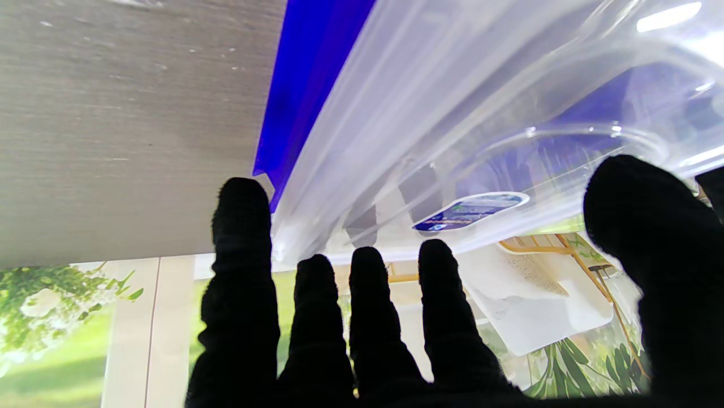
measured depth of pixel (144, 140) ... 0.163 meters
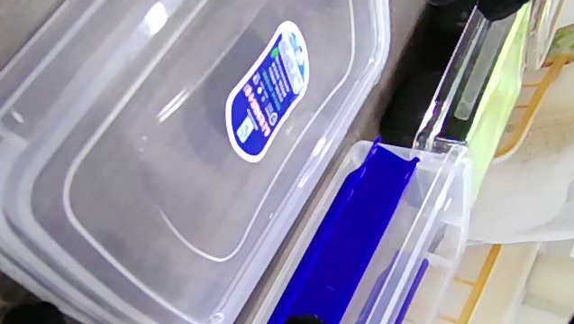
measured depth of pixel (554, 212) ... 0.604 meters
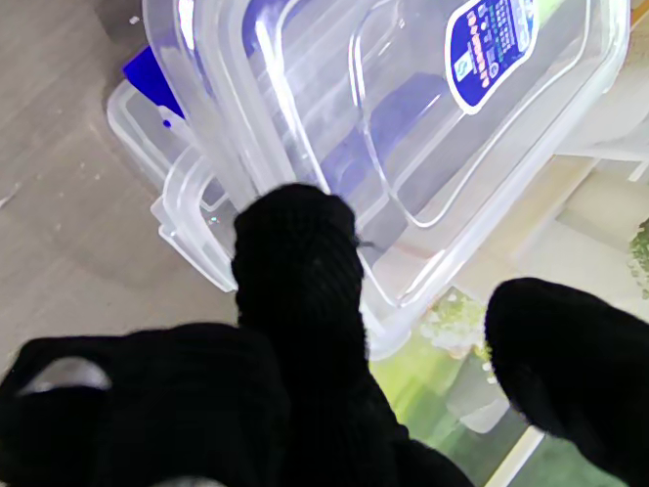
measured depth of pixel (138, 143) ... 0.233 meters
